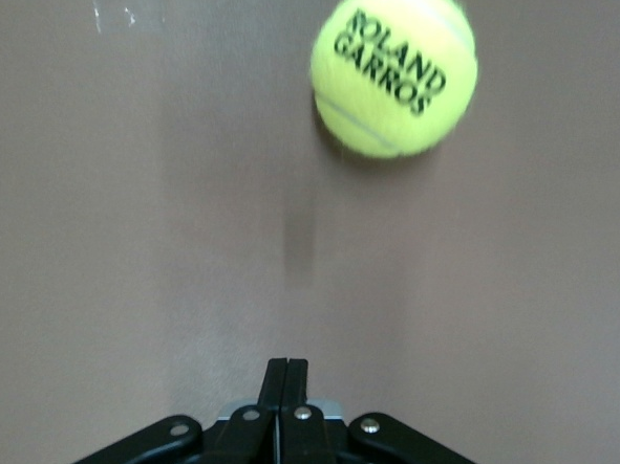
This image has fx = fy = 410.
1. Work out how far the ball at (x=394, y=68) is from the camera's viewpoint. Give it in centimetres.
Around 14.4 cm.
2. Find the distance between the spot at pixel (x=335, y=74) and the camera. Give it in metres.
It's roughly 0.154 m from the lens.
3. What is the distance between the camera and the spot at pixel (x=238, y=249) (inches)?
It's 8.2 in away.
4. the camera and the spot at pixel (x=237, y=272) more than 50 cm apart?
No
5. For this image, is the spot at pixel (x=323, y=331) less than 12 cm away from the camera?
No
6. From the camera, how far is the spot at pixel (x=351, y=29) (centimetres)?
Somewhere near 14.7 cm.
